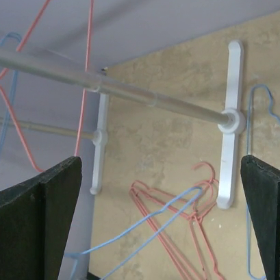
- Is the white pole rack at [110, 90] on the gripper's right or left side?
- Left.
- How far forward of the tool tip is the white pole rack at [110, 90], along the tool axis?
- 7.4 in.
